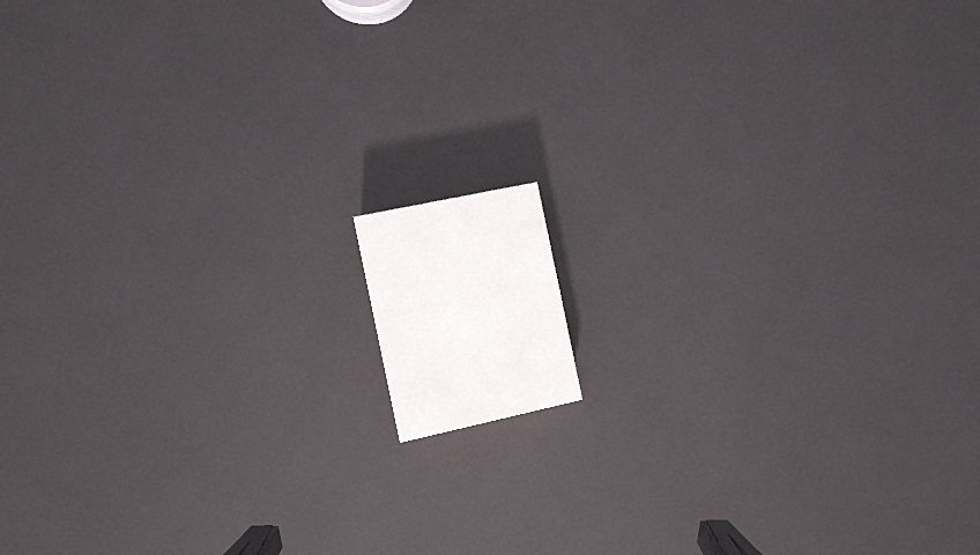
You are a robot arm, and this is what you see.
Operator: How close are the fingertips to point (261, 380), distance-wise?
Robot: 367 millimeters
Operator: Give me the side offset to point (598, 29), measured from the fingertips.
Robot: 99 millimeters right
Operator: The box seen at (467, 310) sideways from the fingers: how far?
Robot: 15 millimeters left
